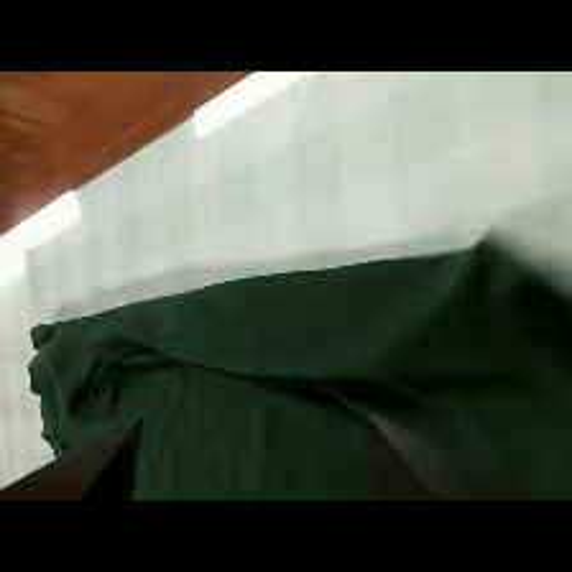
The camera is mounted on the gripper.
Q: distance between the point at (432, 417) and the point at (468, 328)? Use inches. 2
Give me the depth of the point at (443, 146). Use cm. 31
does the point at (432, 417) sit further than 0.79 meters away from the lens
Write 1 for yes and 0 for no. 0
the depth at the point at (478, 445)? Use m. 0.30
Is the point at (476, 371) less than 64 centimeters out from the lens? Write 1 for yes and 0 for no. 1
